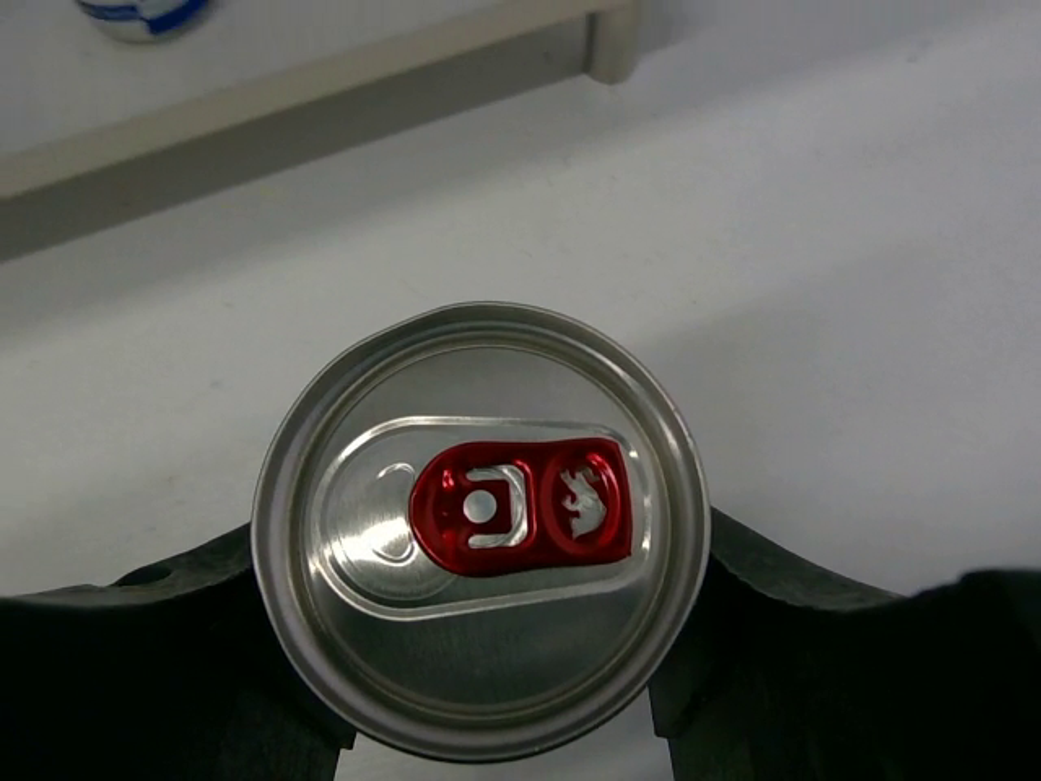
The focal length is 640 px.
| less depth (the blue can located at (156, 25) vs the metal leg) | the blue can |
| the red-tabbed can located at (482, 508) width estimate | 0.059 m |
